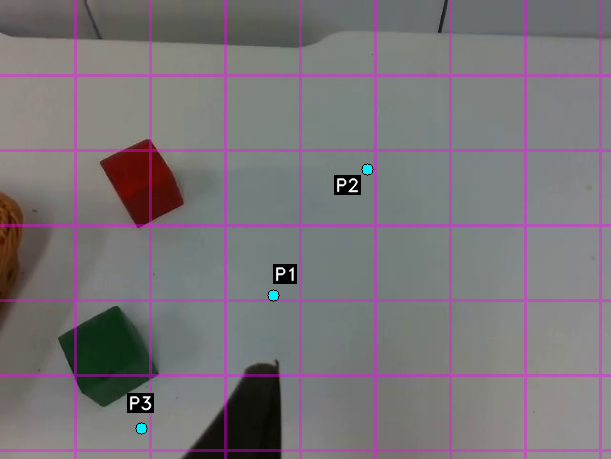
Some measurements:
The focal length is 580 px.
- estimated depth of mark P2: 57cm
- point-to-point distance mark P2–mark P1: 16cm
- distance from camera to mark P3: 45cm
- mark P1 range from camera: 50cm
